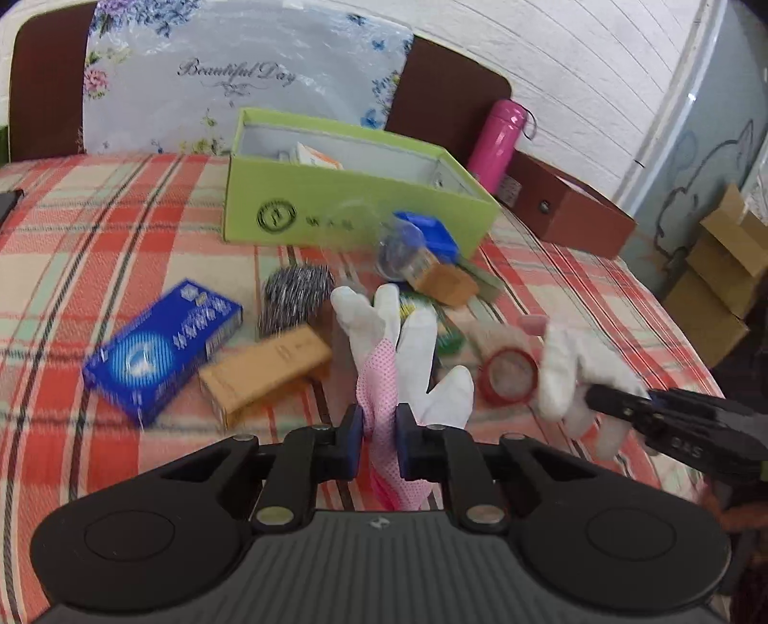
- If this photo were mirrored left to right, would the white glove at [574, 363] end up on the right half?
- no
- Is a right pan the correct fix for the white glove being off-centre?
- yes
